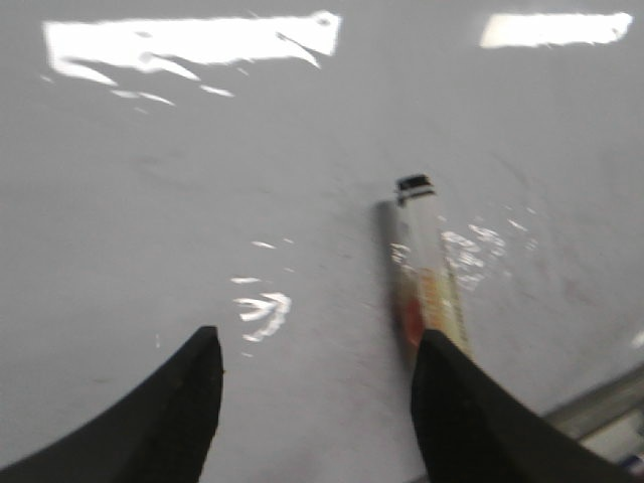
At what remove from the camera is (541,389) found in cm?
23.0

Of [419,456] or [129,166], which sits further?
[419,456]

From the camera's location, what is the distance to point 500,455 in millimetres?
69

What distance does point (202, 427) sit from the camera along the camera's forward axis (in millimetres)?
95

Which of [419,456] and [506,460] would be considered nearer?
[506,460]

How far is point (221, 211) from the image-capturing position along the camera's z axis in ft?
0.59

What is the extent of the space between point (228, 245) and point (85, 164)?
0.05 metres

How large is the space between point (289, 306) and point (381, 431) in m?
0.06

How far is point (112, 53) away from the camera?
0.17 m

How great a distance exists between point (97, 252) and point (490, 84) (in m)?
0.19

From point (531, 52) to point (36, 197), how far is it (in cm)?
23.5

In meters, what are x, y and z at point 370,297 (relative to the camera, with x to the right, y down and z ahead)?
(0.019, 0.030, 0.199)

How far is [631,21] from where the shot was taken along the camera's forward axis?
30.8cm

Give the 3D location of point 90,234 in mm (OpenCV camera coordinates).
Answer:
(-75, 4, 161)

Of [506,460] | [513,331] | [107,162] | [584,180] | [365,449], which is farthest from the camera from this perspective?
[584,180]

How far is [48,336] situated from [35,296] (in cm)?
1.3

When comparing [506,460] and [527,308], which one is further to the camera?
[527,308]

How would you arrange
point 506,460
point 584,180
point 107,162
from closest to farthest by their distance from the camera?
1. point 506,460
2. point 107,162
3. point 584,180

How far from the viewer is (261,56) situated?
0.636ft

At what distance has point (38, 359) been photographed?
0.15 metres

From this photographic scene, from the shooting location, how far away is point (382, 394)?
0.643 feet

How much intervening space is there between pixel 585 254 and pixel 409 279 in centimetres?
10.7

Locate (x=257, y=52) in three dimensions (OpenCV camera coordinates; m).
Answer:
(-0.025, -0.065, 0.193)
